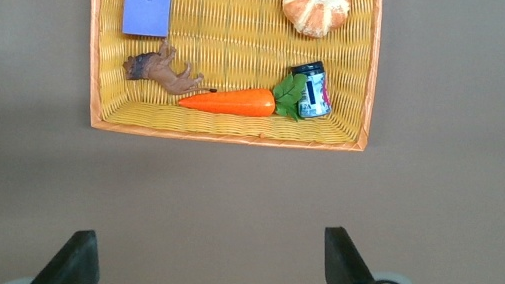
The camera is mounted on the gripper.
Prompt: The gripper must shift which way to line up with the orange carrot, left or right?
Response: right

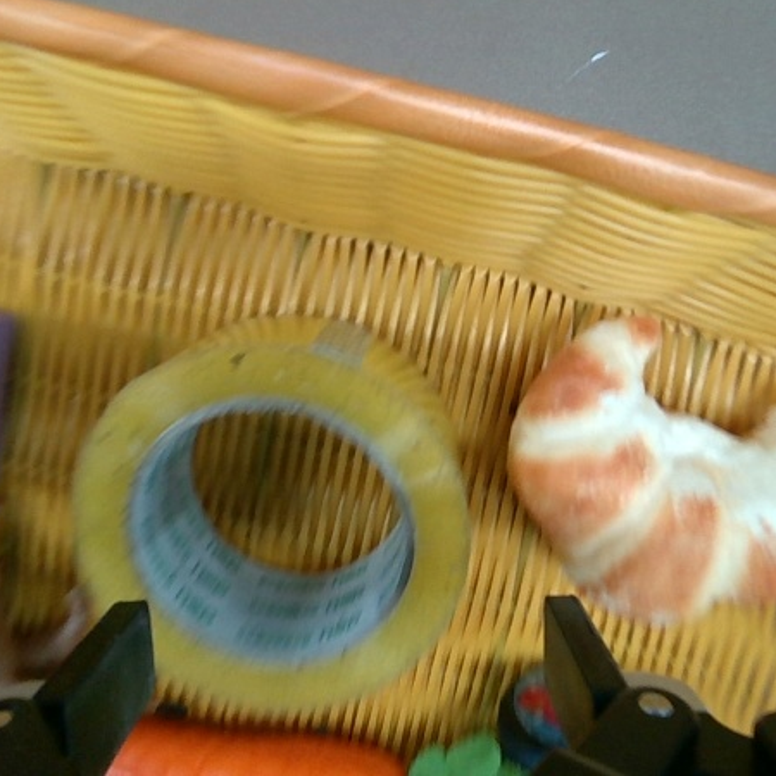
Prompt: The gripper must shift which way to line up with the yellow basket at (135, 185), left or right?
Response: left

